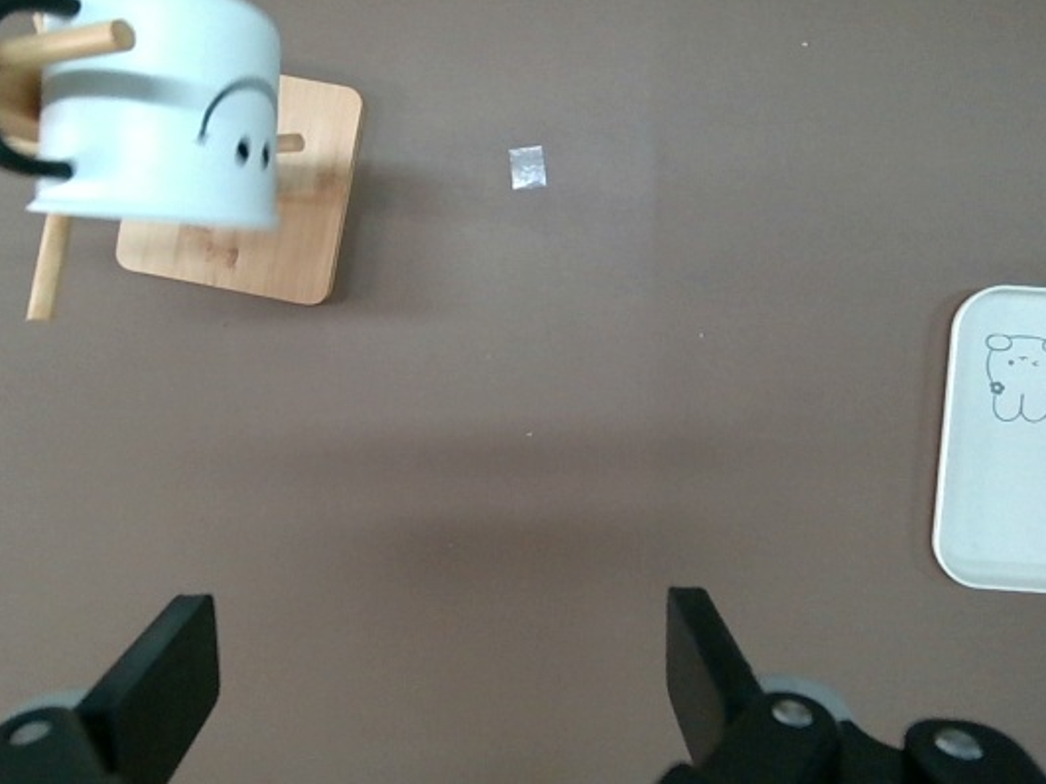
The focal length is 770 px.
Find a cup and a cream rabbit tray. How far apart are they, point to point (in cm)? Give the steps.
Cup: at (158, 132), depth ≈ 27.7 cm
Cream rabbit tray: at (1029, 450), depth ≈ 54.9 cm
Offset in the image plane ≈ 53.6 cm
Depth offset = 54.9 - 27.7 = 27.2 cm
Straight-line distance = √(offset in the image plane² + depth offset²) = √(53.6² + 27.2²) = 60.1 cm
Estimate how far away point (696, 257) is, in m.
0.553
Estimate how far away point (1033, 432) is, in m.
0.548
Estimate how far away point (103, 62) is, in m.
0.269
